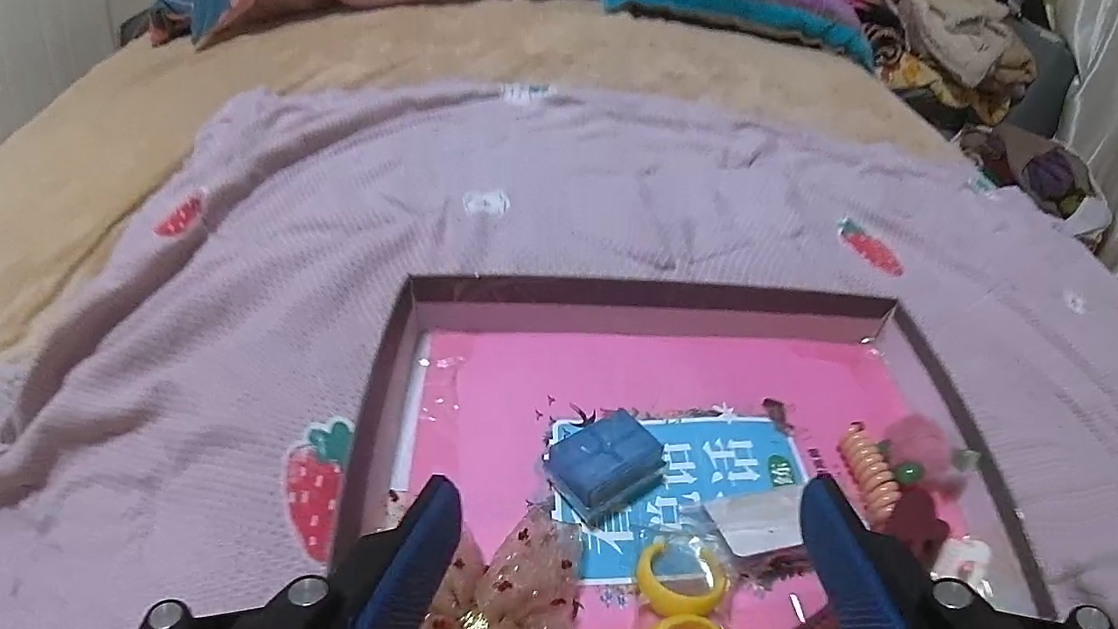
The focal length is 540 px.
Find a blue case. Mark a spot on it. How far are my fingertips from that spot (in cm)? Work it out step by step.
Where the fingertips would meet: pixel (626, 489), depth: about 13.1 cm
Blue case: pixel (606, 464), depth: about 21.9 cm
Forward = object depth - fingertip depth = 21.9 - 13.1 = 8.8 cm
Right of the fingertips: about -0.8 cm
Down from the fingertips: about 1.3 cm
Total distance = sqrt(forward^2 + right^2 + down^2) = sqrt(8.8^2 + (-0.8)^2 + 1.3^2) = 8.9 cm
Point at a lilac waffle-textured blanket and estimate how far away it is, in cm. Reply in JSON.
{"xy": [367, 185], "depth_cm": 36.4}
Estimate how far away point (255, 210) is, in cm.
32.9
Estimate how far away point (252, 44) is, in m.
0.717
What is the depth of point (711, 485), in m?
0.245
